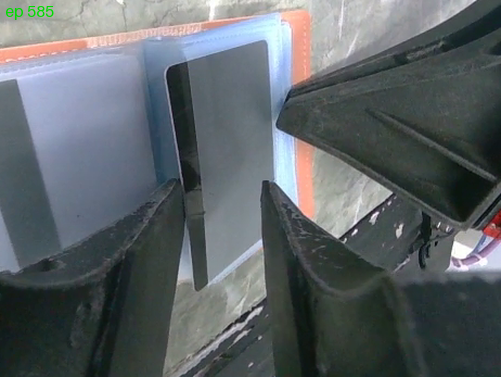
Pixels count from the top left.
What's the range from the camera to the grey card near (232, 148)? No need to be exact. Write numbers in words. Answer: Six inches.
